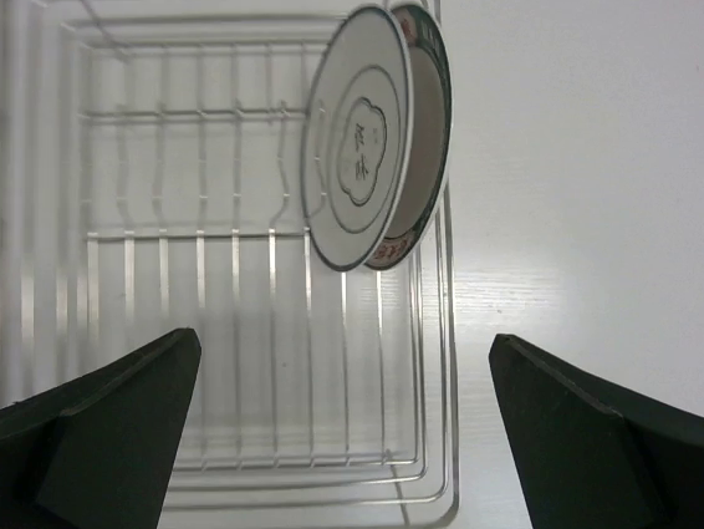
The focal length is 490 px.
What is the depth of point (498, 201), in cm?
44.5
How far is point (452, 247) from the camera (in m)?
0.44
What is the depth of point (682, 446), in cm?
6.6
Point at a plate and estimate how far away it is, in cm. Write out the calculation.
Pixel: (358, 121)
Edge pixels: (334, 270), (378, 8)
Apparent size = sqrt((378 - 334)**2 + (270 - 8)**2) = 266 px
Real size ~ 18.1 cm
Distance from the camera = focal length * real size / apparent size = 490 * 18.1 / 266 = 33.3 cm
